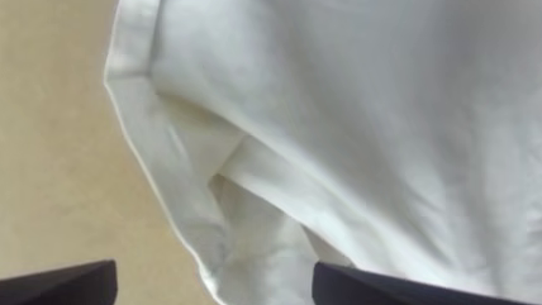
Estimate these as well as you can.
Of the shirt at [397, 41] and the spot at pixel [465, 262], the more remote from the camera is the shirt at [397, 41].
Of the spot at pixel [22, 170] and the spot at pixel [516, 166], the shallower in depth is the spot at pixel [22, 170].
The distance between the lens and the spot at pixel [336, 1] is 21.6 centimetres.
